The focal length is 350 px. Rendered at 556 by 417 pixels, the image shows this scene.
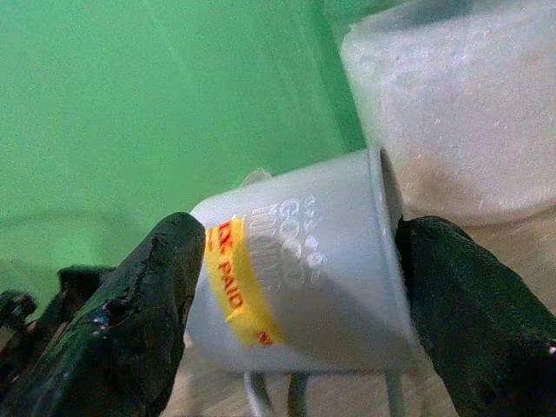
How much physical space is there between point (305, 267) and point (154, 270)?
0.041 meters

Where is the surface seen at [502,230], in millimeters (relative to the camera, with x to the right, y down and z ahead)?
(106, 12, 166)

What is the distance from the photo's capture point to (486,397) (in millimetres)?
63

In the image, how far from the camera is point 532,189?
0.491 ft

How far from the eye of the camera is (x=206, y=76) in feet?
0.728

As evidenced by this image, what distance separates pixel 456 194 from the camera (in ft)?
0.506

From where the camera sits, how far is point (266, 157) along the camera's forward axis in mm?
250

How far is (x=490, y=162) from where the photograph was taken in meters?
0.143

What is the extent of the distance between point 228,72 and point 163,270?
17.9 centimetres

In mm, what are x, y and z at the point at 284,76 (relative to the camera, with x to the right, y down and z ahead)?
(4, -83, 227)

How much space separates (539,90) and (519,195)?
4.4 centimetres

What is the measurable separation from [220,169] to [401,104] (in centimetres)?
14.3

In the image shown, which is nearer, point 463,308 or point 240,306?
point 463,308

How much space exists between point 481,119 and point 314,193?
79mm

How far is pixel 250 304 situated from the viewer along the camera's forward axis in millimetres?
106

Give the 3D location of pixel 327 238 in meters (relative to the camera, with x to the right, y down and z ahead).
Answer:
(0.013, 0.009, 0.094)

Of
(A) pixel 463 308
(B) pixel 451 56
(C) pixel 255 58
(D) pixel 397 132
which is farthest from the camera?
(C) pixel 255 58

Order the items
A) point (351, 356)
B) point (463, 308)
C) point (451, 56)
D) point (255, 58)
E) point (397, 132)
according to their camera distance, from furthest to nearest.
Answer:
point (255, 58) → point (397, 132) → point (451, 56) → point (351, 356) → point (463, 308)

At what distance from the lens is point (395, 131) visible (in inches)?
5.87

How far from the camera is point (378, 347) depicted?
93 mm

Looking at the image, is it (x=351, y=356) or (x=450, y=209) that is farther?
(x=450, y=209)

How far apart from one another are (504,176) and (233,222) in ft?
0.376
